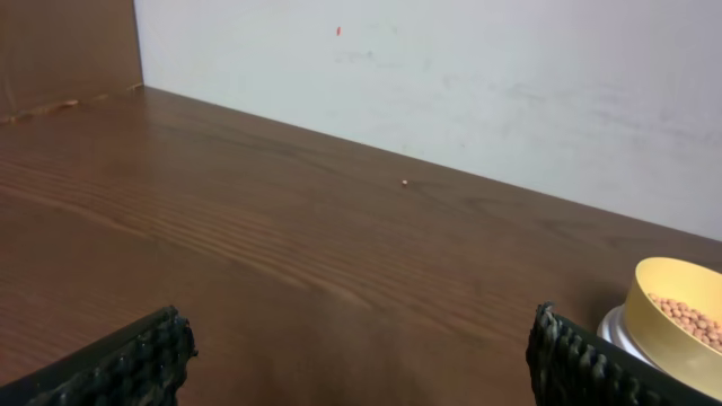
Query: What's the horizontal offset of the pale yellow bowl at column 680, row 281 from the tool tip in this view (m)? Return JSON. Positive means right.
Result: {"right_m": 0.273}
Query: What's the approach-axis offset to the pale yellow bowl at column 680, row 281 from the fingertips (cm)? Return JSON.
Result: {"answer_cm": 18.2}
